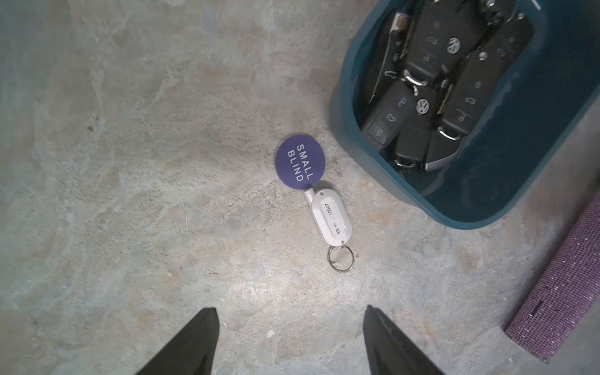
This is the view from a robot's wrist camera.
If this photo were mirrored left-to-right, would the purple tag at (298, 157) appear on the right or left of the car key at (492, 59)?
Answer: right
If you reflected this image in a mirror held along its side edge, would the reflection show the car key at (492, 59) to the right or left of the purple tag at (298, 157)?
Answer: left
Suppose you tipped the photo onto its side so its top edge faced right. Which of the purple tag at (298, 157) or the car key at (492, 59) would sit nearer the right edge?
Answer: the car key
